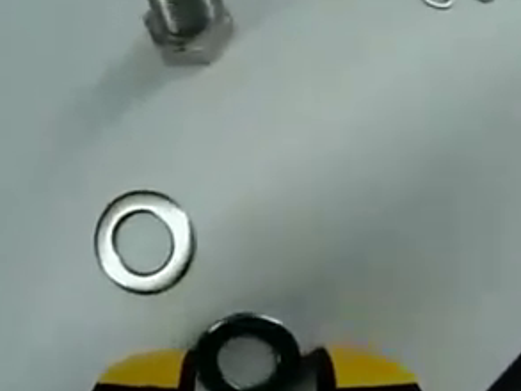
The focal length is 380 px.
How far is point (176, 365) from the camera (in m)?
0.09
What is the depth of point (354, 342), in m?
0.12
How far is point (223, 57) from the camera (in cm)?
13.8
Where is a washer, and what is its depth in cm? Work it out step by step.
Location: (137, 203)
Edges: (144, 191), (144, 292)
Apparent size = 292 - 191 = 101 px
Physical size ≈ 3.6 cm
Distance = focal length · physical size / apparent size = 380 · 3.6 / 101 = 13.5 cm
